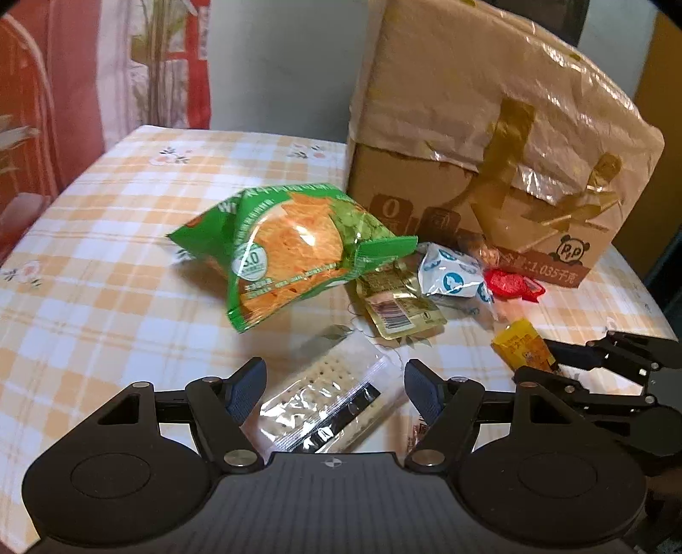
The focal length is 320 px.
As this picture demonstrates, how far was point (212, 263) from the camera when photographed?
0.645 feet

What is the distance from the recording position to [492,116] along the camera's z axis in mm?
181

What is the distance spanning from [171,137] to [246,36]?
2.553 feet

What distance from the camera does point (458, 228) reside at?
10.06 inches

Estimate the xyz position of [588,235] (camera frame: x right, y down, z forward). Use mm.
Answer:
(254, -52, 240)

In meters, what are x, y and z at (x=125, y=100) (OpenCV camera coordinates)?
(-0.355, -0.320, 0.388)

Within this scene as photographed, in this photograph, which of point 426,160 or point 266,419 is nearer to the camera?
point 266,419

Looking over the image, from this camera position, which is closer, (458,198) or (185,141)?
(458,198)

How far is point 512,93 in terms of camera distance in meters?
0.165

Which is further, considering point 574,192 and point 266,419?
point 574,192

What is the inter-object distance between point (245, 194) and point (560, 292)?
1.064 ft

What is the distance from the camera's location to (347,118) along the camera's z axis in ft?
4.744

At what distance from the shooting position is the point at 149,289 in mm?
205

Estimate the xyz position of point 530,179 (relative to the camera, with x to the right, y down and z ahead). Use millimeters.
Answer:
(155, -86, 207)

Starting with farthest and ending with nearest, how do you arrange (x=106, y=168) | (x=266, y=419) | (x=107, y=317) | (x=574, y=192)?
1. (x=106, y=168)
2. (x=574, y=192)
3. (x=107, y=317)
4. (x=266, y=419)

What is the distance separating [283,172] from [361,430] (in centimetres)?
29.5

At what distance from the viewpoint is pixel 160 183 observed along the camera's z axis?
0.301 metres

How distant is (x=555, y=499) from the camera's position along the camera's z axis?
39 mm

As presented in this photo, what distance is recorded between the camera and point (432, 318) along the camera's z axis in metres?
0.221

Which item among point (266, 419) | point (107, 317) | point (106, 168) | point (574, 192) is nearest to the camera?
point (266, 419)

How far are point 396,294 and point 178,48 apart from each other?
0.652 m

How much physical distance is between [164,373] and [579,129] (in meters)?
0.340

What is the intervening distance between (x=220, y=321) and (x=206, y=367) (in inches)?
1.36
